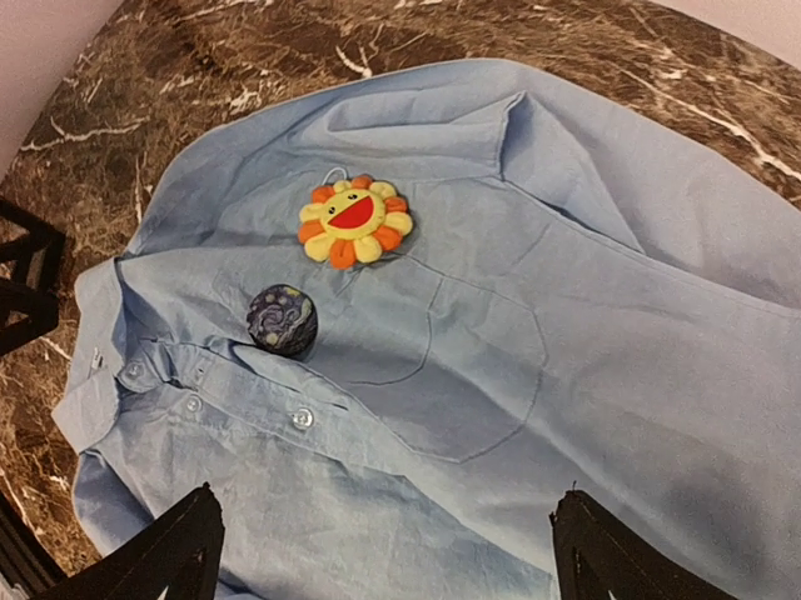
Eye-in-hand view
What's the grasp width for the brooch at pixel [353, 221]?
69 millimeters

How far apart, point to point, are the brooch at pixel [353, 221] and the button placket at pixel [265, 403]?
118 millimeters

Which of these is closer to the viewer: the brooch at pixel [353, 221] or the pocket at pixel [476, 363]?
the pocket

